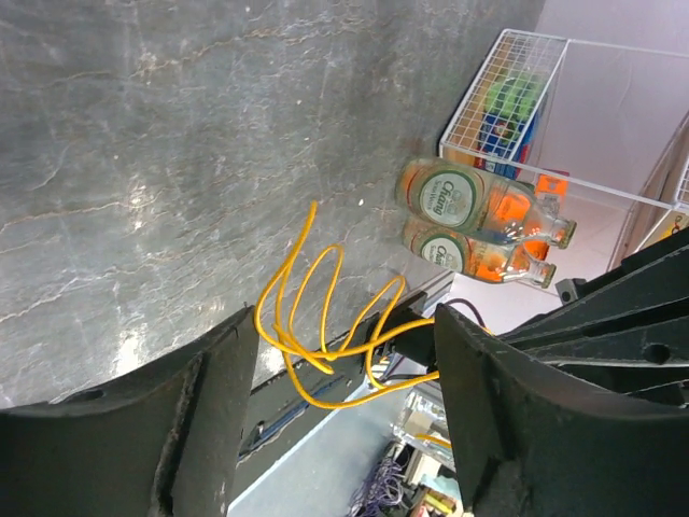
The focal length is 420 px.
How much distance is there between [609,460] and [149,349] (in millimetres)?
221

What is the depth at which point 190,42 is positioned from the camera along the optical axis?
0.577 ft

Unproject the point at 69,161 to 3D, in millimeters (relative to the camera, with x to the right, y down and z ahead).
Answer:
(-103, -36, 153)

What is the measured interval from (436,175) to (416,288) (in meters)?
0.282

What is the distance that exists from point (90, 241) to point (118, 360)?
0.068 m

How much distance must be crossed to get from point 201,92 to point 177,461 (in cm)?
16.2

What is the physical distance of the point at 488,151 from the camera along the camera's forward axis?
47.1 centimetres

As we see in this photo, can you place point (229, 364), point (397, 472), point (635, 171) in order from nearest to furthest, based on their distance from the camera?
point (229, 364), point (635, 171), point (397, 472)

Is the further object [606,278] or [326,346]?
[326,346]

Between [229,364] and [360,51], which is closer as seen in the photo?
[229,364]

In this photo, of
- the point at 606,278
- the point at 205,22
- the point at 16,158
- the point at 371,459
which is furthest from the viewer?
the point at 371,459

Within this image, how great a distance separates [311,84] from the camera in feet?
0.833

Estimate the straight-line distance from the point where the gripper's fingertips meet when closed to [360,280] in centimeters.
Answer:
29.0

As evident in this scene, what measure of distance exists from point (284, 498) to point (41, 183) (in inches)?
17.97

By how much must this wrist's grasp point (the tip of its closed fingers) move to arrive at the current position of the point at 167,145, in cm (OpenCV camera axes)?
(-7.9, -7.0, 3.6)

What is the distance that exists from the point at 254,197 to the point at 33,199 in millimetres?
116

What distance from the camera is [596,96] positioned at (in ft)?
2.271

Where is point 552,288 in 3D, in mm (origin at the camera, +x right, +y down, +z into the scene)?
(371, 53, 773)

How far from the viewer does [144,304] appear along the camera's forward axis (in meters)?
0.208

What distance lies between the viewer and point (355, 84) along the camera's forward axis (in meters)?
0.295

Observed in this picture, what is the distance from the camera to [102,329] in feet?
0.632

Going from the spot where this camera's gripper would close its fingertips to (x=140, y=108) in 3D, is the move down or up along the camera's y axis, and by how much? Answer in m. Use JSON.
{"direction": "up", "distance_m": 0.080}

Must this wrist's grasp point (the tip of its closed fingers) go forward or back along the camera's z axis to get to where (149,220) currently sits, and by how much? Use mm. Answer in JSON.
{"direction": "forward", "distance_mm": 43}

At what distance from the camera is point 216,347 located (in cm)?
10.2

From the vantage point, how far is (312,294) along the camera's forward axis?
36.0 cm

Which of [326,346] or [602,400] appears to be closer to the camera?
[602,400]

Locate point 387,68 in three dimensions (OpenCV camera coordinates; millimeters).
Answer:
(28, -147, 324)
